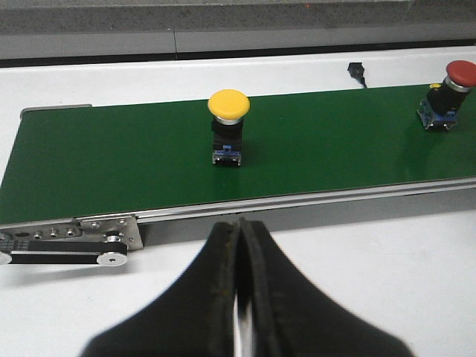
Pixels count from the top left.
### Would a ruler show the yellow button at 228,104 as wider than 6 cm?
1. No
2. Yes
1.

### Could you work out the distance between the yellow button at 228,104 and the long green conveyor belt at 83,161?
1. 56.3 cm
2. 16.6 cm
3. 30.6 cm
2.

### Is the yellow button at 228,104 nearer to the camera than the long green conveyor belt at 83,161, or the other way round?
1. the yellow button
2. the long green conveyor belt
1.

